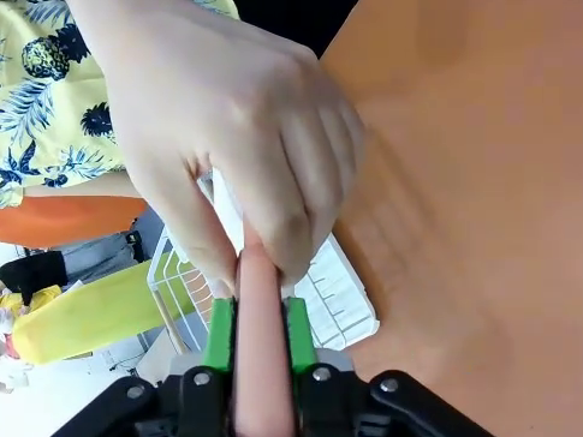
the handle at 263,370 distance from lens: 11 cm
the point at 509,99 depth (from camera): 35 cm
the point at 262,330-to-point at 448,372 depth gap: 36 cm
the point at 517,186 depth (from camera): 37 cm
